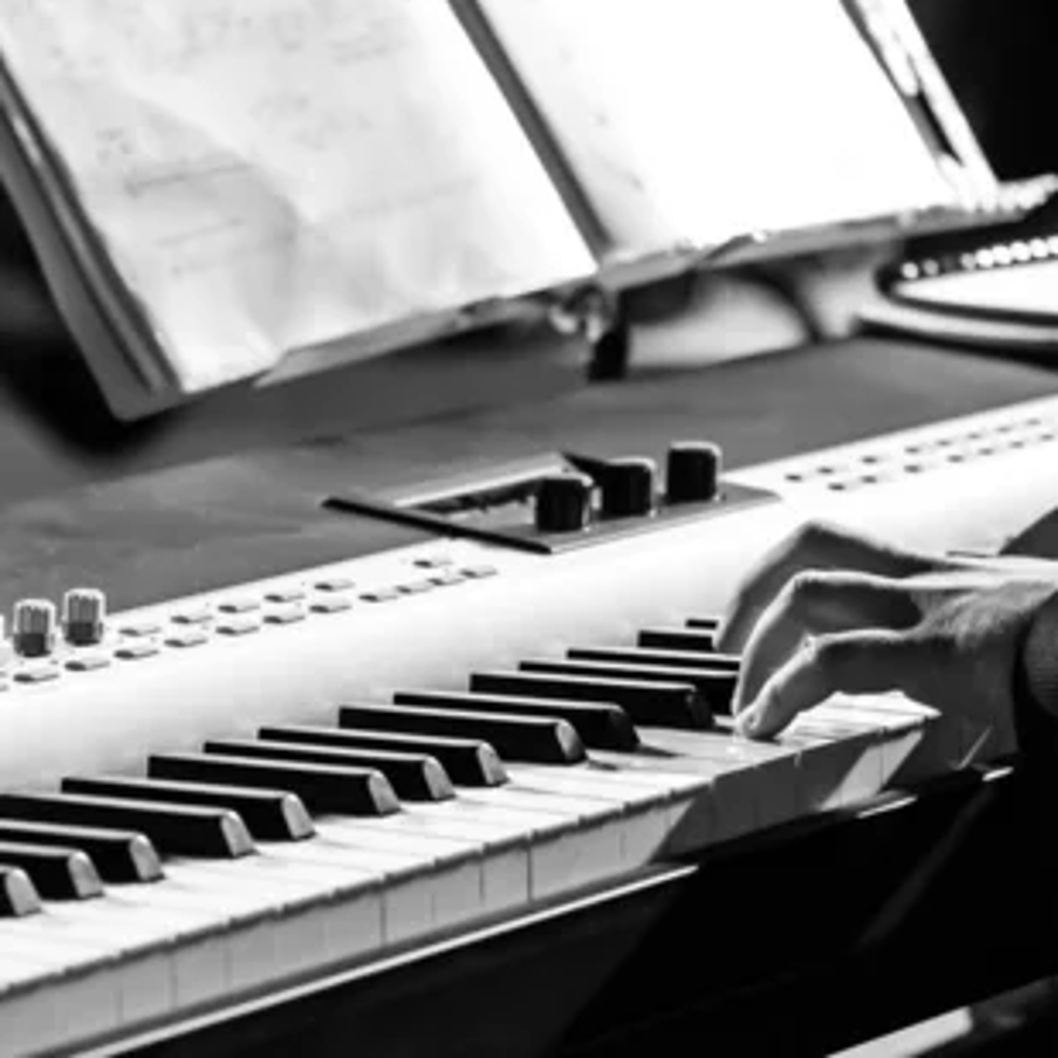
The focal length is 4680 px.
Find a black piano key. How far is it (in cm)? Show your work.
Location: (241, 799)
Edge pixels: (70, 778), (313, 820)
Size in pixels = √((313 − 70)² + (820 − 778)²) = 247 px
Physical size ≈ 8.0 cm
Distance from the camera = focal length × physical size / size in pixels = 4680 × 8.0 / 247 = 151.6 cm
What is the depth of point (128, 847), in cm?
148.9
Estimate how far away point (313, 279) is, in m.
1.86
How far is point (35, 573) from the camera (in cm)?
175.5
